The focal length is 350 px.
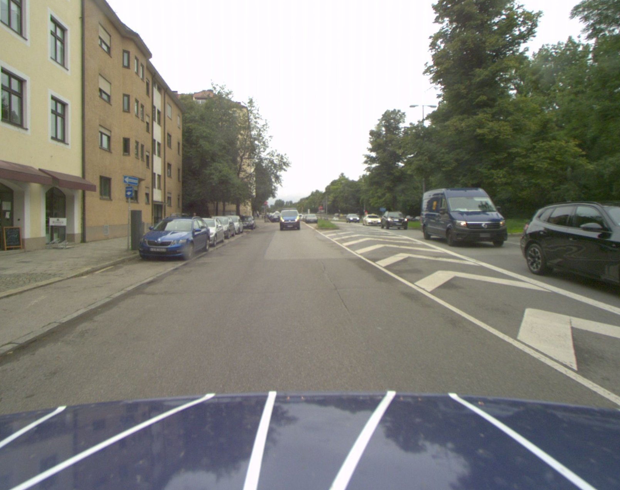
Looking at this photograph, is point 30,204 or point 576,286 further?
point 30,204

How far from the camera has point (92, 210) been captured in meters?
16.9

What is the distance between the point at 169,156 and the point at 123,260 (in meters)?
22.3

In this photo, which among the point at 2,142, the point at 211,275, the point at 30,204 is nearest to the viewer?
the point at 211,275

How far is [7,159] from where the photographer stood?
10874 millimetres

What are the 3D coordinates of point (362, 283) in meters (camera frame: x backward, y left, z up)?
(-8.58, -1.19, -0.87)

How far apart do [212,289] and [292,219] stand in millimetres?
25217

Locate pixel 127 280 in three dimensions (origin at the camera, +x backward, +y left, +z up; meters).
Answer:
(-8.71, 4.72, -0.92)

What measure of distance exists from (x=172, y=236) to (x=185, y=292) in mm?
4842

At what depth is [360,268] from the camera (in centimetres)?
1063

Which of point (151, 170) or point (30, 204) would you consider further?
point (151, 170)

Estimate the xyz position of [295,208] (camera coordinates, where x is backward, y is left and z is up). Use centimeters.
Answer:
(-3484, 162, 365)

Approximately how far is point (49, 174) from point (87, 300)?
9.71 meters

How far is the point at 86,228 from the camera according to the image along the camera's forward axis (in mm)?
16312

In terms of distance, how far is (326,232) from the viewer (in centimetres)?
2781

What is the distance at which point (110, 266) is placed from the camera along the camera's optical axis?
10.2m

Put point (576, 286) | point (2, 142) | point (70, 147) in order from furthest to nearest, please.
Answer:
point (70, 147), point (2, 142), point (576, 286)

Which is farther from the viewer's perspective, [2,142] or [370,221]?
[370,221]

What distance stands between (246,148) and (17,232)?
107 feet

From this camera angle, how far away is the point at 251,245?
18.3m

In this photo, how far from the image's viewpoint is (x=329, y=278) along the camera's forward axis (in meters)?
9.15

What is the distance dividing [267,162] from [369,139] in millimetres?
16584

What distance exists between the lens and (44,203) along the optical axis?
1297 cm
